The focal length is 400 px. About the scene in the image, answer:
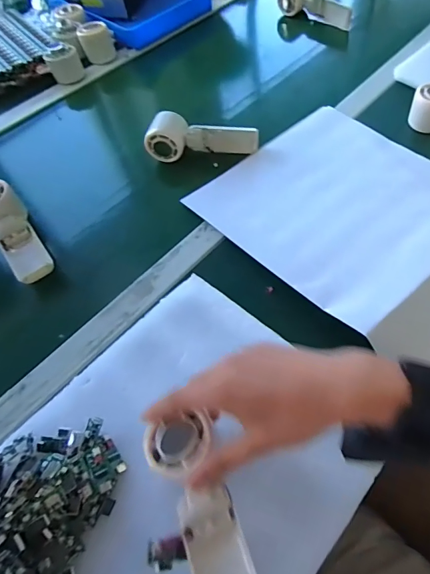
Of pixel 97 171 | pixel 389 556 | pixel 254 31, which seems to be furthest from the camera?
pixel 254 31

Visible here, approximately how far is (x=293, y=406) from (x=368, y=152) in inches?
17.60

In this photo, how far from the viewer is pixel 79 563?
344 mm

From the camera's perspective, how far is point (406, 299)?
40.5cm

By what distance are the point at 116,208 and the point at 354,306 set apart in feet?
2.945

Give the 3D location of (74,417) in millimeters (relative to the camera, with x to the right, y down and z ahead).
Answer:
(-129, 122, 407)

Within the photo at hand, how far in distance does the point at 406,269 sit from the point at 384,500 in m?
0.337

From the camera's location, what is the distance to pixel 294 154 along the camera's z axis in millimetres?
587

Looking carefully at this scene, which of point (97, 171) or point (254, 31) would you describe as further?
point (254, 31)

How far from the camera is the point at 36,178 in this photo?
91.5cm

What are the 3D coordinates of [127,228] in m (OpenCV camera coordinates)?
(-0.250, -0.175, 1.225)

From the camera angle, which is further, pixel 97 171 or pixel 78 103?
pixel 97 171

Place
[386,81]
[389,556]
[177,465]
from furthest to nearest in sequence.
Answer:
[386,81]
[389,556]
[177,465]

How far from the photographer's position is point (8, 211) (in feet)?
1.924

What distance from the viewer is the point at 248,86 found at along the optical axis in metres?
1.652

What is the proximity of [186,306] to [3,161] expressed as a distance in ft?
1.900

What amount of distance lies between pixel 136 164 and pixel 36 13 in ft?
1.253

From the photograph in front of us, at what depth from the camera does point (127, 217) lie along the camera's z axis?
1.209m

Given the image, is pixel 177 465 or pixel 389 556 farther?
pixel 389 556

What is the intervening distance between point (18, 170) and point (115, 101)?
256mm

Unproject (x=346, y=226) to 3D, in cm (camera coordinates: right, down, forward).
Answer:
(17.4, -8.0, 50.6)

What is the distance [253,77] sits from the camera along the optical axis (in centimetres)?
162.3

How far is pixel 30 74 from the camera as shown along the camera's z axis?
0.762 metres
